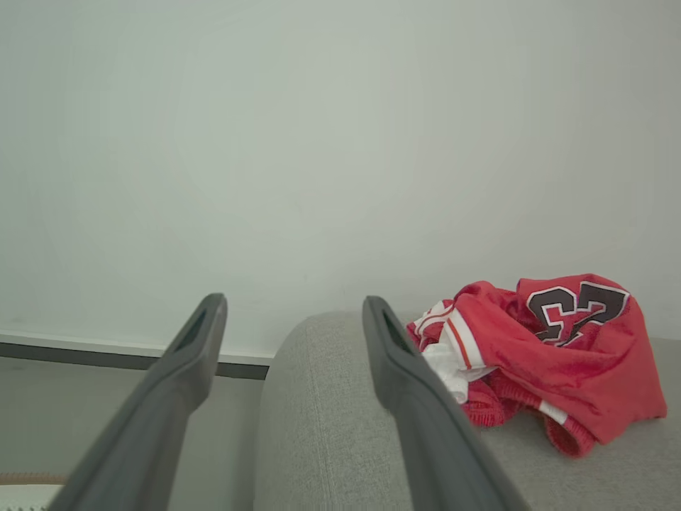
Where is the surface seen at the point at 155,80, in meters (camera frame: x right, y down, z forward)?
(-0.301, -0.286, 0.546)

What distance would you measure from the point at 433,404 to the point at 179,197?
64.5 cm

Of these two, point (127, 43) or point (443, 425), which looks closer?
point (443, 425)

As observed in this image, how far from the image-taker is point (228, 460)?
0.583 metres

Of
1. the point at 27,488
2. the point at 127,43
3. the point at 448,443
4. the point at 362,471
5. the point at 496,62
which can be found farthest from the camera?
the point at 496,62

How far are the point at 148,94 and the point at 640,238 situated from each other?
40.96 inches

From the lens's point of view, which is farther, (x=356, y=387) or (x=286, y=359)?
(x=286, y=359)

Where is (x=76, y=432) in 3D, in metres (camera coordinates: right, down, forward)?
(-0.487, 0.326, 0.549)

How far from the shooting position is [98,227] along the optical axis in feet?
1.986

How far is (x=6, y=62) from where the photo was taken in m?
0.489

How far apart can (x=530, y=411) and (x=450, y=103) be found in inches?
20.47

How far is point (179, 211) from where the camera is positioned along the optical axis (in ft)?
2.049

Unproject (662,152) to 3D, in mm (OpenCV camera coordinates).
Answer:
(642, -204, 750)

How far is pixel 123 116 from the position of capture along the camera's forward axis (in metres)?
0.552

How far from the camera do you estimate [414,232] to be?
0.727 meters

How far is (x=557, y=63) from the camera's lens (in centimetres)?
65.1

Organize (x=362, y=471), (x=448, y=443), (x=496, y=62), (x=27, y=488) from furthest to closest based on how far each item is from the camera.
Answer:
1. (x=496, y=62)
2. (x=27, y=488)
3. (x=362, y=471)
4. (x=448, y=443)

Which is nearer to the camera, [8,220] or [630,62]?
[8,220]

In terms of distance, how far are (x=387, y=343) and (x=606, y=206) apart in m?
0.882

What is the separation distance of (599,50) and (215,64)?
0.660m

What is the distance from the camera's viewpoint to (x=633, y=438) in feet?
1.014

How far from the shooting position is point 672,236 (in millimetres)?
835

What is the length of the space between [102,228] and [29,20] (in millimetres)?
338
